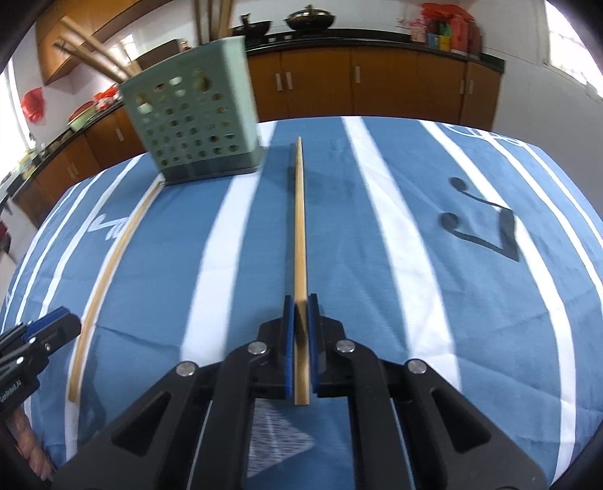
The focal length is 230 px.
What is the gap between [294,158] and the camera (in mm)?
242

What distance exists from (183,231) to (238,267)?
0.241ft

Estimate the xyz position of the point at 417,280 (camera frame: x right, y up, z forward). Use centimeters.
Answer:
(7.4, -2.2, 13.2)

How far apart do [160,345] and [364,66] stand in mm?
1416

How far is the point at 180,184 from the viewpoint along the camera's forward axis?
0.792ft

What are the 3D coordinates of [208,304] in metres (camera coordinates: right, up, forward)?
(-0.059, -0.038, 0.138)

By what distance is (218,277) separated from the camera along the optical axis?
150 mm

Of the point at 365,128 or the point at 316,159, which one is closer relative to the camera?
the point at 316,159

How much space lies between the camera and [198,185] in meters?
0.231

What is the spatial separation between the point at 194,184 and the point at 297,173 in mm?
120

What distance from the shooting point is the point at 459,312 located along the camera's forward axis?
0.371ft

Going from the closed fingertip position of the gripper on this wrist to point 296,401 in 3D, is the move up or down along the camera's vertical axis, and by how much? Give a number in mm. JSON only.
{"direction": "down", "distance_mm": 37}

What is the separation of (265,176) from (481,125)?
1.844 m

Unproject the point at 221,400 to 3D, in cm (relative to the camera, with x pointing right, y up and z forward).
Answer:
(-2.1, -4.1, 4.8)

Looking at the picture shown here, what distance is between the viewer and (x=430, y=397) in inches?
1.84

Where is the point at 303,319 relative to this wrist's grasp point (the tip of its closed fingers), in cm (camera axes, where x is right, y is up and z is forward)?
(0.1, -0.1, -1.7)

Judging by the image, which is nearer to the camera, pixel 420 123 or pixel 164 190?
pixel 164 190

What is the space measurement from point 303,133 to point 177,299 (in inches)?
9.89

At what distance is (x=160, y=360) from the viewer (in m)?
0.113

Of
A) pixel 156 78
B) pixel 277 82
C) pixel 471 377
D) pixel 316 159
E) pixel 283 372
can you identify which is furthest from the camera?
pixel 277 82

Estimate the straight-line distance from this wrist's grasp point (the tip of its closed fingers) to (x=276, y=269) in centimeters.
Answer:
3.4

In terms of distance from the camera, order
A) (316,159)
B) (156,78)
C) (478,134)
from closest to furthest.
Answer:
(156,78) < (316,159) < (478,134)

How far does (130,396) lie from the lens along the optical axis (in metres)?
0.095

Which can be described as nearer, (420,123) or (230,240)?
(230,240)

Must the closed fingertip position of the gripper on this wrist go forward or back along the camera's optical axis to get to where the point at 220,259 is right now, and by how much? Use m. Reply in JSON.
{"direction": "forward", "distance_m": 0.031}

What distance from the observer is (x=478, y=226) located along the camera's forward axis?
0.154 metres

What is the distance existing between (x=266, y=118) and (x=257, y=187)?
1221 millimetres
